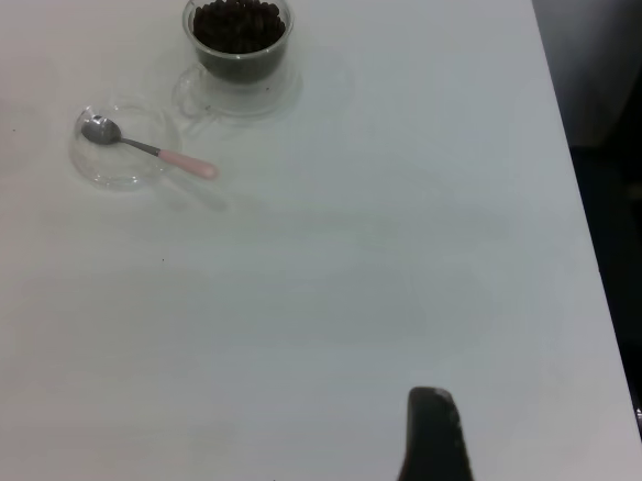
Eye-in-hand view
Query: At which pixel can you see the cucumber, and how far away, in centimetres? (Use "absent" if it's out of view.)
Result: absent
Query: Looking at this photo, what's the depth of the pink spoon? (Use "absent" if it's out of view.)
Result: 56.2 centimetres
